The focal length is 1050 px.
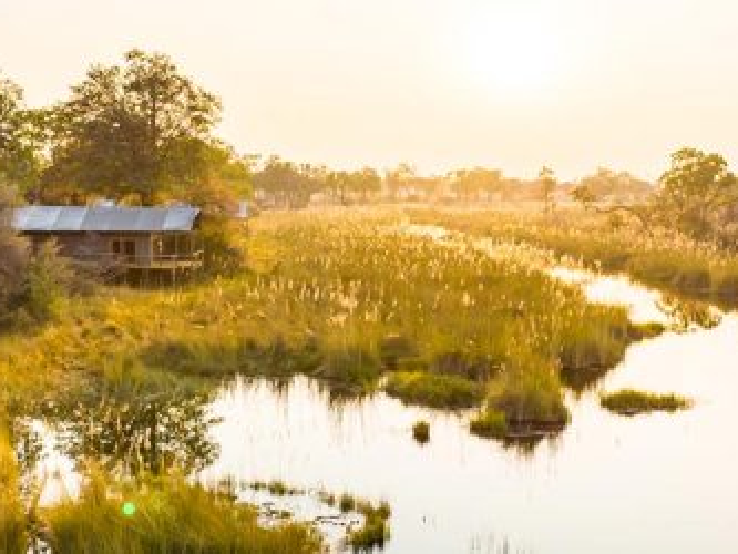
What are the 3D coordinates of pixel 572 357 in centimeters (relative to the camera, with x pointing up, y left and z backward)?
(-166, -416, -2159)

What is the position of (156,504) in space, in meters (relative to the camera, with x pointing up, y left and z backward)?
(-2.19, 2.06, -10.03)

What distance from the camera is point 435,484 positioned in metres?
13.2

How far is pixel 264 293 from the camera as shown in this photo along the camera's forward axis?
2862cm

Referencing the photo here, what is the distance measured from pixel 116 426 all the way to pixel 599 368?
1027 centimetres

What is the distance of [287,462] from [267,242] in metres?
44.0

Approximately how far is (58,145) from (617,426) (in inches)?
1611

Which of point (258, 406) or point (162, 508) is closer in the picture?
point (162, 508)

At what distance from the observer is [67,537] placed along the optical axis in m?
9.79

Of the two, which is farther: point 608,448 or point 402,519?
point 608,448

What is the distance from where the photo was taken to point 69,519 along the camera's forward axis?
995cm

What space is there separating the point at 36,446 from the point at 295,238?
43.8 m

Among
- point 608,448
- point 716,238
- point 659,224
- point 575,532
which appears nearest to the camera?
point 575,532

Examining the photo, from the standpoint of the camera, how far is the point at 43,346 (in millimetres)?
21958

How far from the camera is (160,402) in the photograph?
1740cm

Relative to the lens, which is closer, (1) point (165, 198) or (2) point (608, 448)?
(2) point (608, 448)

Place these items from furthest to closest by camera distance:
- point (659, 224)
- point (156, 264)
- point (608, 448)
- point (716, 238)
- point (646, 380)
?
point (659, 224), point (716, 238), point (156, 264), point (646, 380), point (608, 448)

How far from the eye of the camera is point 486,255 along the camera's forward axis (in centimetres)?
3979

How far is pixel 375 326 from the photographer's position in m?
22.7

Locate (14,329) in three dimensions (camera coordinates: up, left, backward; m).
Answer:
(-1.21, 8.23, -23.96)

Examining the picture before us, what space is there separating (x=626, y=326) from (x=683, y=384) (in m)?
5.14

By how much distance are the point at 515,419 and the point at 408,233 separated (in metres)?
44.2

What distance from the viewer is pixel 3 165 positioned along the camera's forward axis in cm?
3515
